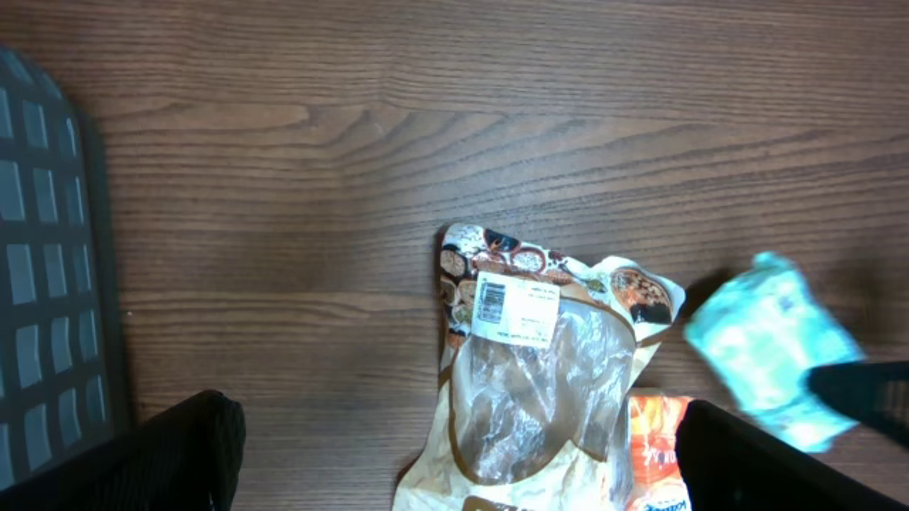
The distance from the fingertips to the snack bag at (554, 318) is 18.5 centimetres.
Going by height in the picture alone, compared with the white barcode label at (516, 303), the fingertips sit lower.
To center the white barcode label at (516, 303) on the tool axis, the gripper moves 3.5 centimetres right and 7.1 centimetres down.
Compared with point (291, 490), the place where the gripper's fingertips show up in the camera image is higher.
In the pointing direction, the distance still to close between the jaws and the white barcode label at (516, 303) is 16.0 centimetres.
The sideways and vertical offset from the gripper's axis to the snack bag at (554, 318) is 5.8 centimetres right and 7.9 centimetres down.
